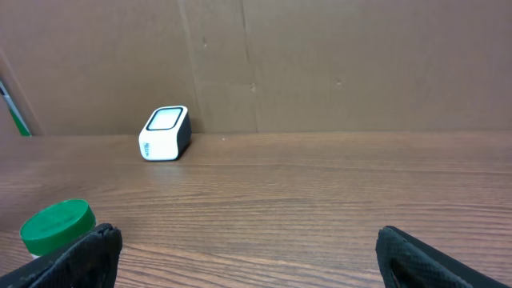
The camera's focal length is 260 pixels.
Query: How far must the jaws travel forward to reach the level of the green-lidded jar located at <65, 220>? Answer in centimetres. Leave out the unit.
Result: 15
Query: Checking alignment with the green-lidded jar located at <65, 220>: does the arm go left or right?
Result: left
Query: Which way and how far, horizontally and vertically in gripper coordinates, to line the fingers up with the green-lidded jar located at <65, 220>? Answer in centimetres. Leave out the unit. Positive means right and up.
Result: [-21, -12]
